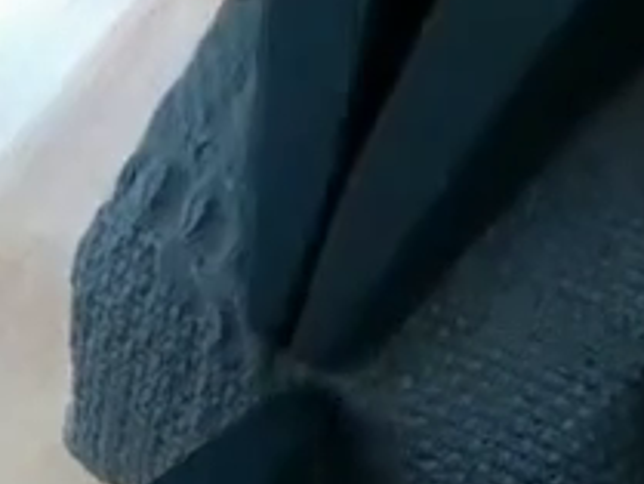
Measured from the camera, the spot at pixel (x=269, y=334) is 0.114 meters away.
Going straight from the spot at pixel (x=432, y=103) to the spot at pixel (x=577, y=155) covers 0.028 meters.
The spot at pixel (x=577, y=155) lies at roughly 0.118 meters from the camera.
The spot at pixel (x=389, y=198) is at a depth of 0.104 meters.
